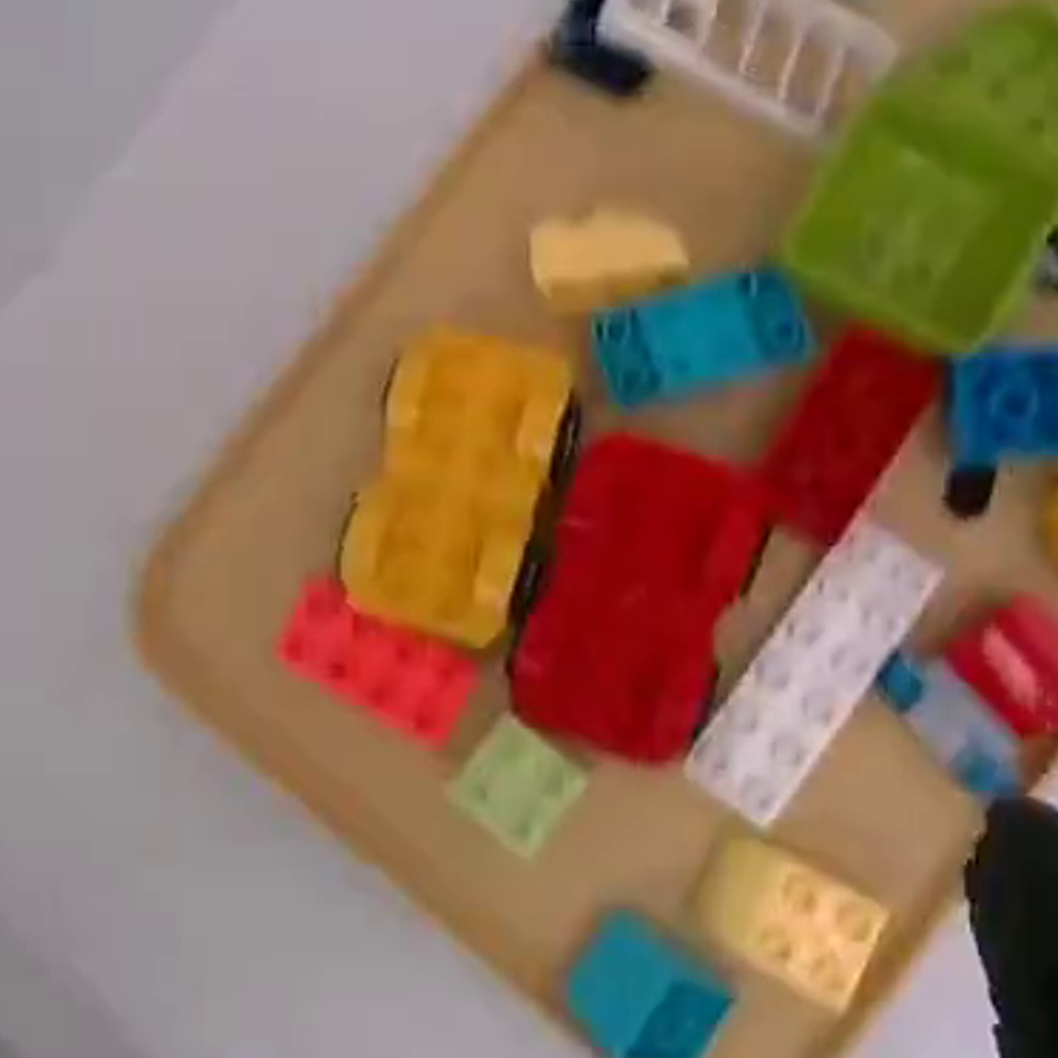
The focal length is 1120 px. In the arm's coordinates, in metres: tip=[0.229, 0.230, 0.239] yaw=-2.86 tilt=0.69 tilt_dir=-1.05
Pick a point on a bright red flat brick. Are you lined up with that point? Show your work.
Bright red flat brick: at (376, 664)
Where the gripper would land if it went straight down: (597, 747)
Offset right in the picture ≈ -0.072 m
Offset up in the picture ≈ 0.026 m
Picture right, in the arm's axes = (cos(yaw), sin(yaw)) = (cos(-2.86), sin(-2.86)) = (-0.961, -0.278)
Picture up, in the arm's axes = (-sin(yaw), cos(yaw)) = (0.278, -0.961)
Move = offset right × picture right + offset up × picture up = -0.072 × (-0.961, -0.278) + 0.026 × (0.278, -0.961) = (0.076, -0.005) m
Goal = tip + move = (0.229, 0.230) + (0.076, -0.005) = (0.305, 0.225) m
Distance to move = √(0.076² + (-0.005)²) = 0.076 m
Lined up (within 0.02 m)? 0.076 ≥ 0.02, so no
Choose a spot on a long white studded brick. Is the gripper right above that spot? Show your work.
Long white studded brick: at (814, 669)
Where the gripper would land if it went straight down: (597, 747)
Offset right in the picture ≈ 0.066 m
Offset up in the picture ≈ 0.023 m
Picture right, in the arm's axes = (cos(yaw), sin(yaw)) = (cos(-2.86), sin(-2.86)) = (-0.961, -0.278)
Picture up, in the arm's axes = (-sin(yaw), cos(yaw)) = (0.278, -0.961)
Move = offset right × picture right + offset up × picture up = 0.066 × (-0.961, -0.278) + 0.023 × (0.278, -0.961) = (-0.057, -0.040) m
Goal = tip + move = (0.229, 0.230) + (-0.057, -0.040) = (0.172, 0.190) m
Distance to move = √((-0.057)² + (-0.040)²) = 0.070 m
Lined up (within 0.02 m)? 0.070 ≥ 0.02, so no
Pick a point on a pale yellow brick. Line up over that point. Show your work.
Pale yellow brick: at (786, 920)
Where the gripper would land if it went straight down: (597, 747)
Offset right in the picture ≈ 0.053 m
Offset up in the picture ≈ -0.051 m
Picture right, in the arm's axes = (cos(yaw), sin(yaw)) = (cos(-2.86), sin(-2.86)) = (-0.961, -0.278)
Picture up, in the arm's axes = (-sin(yaw), cos(yaw)) = (0.278, -0.961)
Move = offset right × picture right + offset up × picture up = 0.053 × (-0.961, -0.278) + (-0.051) × (0.278, -0.961) = (-0.065, 0.034) m
Goal = tip + move = (0.229, 0.230) + (-0.065, 0.034) = (0.164, 0.264) m
Distance to move = √((-0.065)² + 0.034²) = 0.073 m
Lined up before moving (within 0.02 m)? 0.073 ≥ 0.02, so no
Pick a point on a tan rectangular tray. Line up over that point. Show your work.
Tan rectangular tray: at (302, 487)
Where the gripper would land if it went straight down: (597, 747)
Offset right in the picture ≈ -0.101 m
Offset up in the picture ≈ 0.087 m
Picture right, in the arm's axes = (cos(yaw), sin(yaw)) = (cos(-2.86), sin(-2.86)) = (-0.961, -0.278)
Picture up, in the arm's axes = (-sin(yaw), cos(yaw)) = (0.278, -0.961)
Move = offset right × picture right + offset up × picture up = -0.101 × (-0.961, -0.278) + 0.087 × (0.278, -0.961) = (0.121, -0.056) m
Goal = tip + move = (0.229, 0.230) + (0.121, -0.056) = (0.350, 0.174) m
Distance to move = √(0.121² + (-0.056)²) = 0.133 m
Lined up before moving (within 0.02 m)? 0.133 ≥ 0.02, so no
